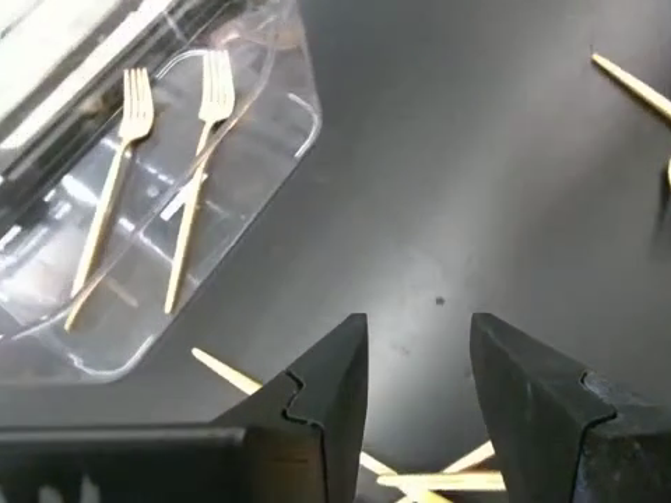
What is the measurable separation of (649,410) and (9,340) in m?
0.360

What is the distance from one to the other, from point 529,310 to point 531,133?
119mm

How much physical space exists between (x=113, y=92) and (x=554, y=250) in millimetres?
332

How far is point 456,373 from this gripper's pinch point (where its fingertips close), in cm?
15.1

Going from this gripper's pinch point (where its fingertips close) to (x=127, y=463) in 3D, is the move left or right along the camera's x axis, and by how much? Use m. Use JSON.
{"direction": "left", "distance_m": 0.037}

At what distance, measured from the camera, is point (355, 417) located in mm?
83

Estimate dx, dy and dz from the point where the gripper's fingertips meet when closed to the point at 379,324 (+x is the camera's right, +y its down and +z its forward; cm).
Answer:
(0.5, 2.3, 15.5)

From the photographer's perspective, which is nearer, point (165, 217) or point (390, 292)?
point (390, 292)

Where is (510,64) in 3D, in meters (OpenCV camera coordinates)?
(0.124, -0.132, 0.308)

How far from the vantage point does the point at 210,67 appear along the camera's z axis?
0.356 meters

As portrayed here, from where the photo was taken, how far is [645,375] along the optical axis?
222mm

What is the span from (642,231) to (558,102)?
0.334ft

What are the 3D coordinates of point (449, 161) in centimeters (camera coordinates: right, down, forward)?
(7.5, -5.9, 29.1)

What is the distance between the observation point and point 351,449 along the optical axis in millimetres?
80

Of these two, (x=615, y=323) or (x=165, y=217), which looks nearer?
(x=615, y=323)

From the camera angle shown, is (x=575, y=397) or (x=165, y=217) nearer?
(x=575, y=397)

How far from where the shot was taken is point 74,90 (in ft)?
1.143

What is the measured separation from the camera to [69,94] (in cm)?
34.8

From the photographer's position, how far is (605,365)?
228 millimetres

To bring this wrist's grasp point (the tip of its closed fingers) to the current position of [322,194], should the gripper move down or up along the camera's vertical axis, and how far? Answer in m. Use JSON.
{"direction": "up", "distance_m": 0.057}

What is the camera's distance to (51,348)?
0.302 m

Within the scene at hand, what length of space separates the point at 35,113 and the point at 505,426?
383 millimetres

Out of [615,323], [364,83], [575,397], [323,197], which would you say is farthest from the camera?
[364,83]

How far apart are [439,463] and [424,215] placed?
14.2 cm

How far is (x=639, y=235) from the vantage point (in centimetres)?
24.8

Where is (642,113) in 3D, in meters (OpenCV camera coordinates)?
(0.198, -0.089, 0.274)

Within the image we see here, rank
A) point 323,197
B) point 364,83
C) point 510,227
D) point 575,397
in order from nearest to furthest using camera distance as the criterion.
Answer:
point 575,397, point 510,227, point 323,197, point 364,83
